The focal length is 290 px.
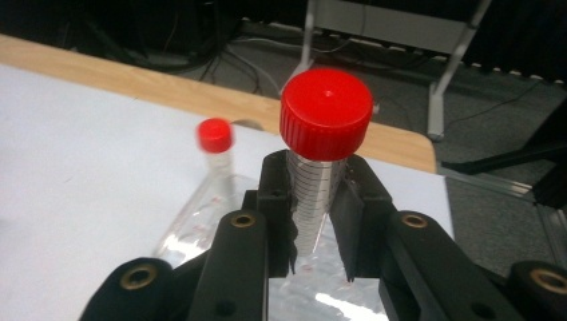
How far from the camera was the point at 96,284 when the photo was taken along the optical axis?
22.5 cm

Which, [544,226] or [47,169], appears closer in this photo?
[47,169]

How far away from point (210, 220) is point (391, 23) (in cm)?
155.6

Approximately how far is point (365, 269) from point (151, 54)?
167.4 centimetres

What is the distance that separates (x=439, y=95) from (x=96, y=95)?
1.559m

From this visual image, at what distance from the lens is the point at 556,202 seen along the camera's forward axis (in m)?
1.076

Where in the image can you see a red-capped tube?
(324, 113)

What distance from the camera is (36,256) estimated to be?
237 millimetres

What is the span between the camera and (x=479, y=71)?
6.029 ft

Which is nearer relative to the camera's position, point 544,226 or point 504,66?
point 544,226

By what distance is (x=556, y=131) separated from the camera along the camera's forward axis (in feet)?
3.221

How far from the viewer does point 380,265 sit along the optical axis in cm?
7.7

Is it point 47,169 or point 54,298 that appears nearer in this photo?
point 54,298

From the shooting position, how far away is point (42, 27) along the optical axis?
1250 millimetres

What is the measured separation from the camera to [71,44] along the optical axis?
1.355m

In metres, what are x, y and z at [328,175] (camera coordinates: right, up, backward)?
(0.012, -0.004, -0.075)

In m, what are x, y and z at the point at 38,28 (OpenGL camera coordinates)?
(-1.050, 0.563, -1.239)

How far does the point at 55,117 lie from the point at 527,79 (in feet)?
7.693
